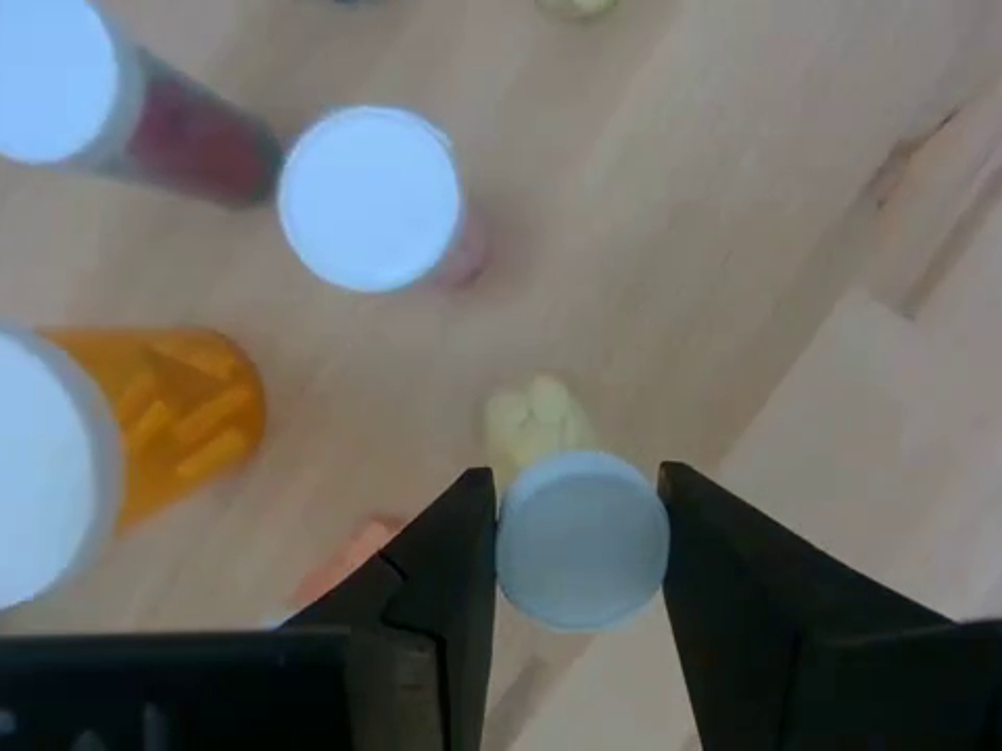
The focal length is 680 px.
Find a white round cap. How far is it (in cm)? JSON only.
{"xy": [581, 539], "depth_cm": 9.4}
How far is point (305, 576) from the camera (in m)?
0.168
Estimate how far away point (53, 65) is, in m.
0.097
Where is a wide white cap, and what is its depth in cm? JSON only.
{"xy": [44, 63], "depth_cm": 9.6}
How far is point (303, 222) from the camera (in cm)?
9.6
